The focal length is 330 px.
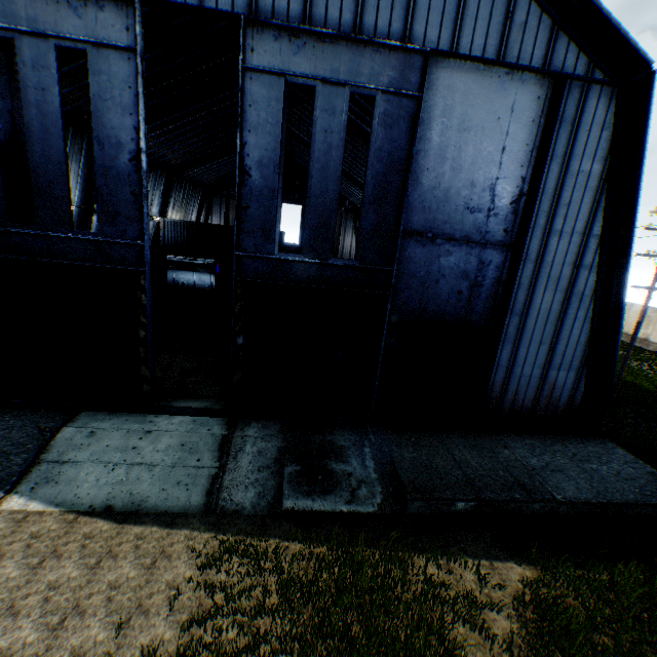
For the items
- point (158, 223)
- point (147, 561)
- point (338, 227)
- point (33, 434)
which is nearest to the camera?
point (147, 561)

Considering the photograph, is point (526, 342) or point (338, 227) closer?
point (526, 342)

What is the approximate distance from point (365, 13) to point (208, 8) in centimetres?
376

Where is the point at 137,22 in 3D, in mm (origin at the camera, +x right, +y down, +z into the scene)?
(-4405, -7051, 7559)

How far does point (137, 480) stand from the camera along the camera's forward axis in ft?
26.3

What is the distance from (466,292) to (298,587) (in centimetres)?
867

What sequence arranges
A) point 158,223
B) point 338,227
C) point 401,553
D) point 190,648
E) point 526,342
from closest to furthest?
point 190,648, point 401,553, point 526,342, point 158,223, point 338,227

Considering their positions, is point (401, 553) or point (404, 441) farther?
point (404, 441)

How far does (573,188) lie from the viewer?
9625mm

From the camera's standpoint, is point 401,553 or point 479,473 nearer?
point 401,553

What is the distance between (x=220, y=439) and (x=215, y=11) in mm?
10742

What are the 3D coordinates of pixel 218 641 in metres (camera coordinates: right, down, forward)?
(-1.77, 5.03, 5.28)

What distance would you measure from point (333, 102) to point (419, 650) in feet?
37.7

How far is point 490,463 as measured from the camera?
373 inches

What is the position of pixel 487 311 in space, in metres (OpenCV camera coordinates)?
(5.04, -0.54, 10.43)

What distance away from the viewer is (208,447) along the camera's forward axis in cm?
905

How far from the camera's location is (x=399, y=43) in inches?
324

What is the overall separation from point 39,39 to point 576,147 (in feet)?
45.6

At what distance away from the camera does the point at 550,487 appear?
8.77m

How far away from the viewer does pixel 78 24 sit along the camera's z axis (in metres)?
7.55

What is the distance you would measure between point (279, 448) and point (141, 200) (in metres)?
7.65

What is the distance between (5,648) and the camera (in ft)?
16.1

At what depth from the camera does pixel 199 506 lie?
7.71 metres
